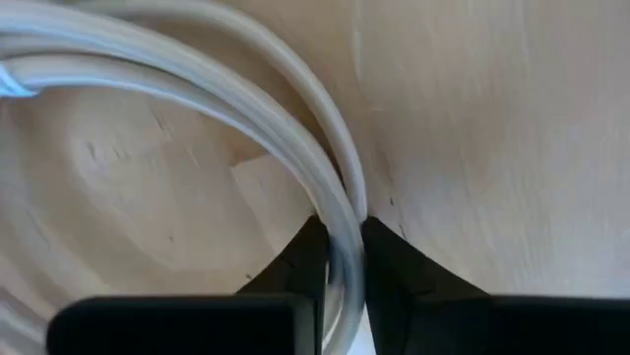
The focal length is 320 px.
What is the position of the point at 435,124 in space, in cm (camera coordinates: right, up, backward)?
(3.4, 1.4, -8.8)

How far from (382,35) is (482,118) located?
0.036 meters

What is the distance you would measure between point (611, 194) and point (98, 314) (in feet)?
0.430

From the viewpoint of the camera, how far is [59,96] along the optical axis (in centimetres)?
8.8

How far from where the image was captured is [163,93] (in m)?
0.083

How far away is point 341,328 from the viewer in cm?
10.1

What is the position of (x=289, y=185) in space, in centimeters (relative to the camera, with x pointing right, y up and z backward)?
(-0.7, -0.3, -9.6)

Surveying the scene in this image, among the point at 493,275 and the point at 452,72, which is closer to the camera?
the point at 452,72

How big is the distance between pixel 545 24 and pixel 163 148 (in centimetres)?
10.6

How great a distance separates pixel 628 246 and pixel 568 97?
60 millimetres

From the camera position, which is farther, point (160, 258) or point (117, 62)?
point (160, 258)

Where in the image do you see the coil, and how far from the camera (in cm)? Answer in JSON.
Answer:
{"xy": [343, 229], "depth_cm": 9.3}

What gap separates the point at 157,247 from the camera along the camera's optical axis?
0.105 m

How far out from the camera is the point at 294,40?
0.262ft

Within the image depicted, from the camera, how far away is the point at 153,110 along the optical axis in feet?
0.291

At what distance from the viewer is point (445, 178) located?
95 mm

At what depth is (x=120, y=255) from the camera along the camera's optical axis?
0.107 meters
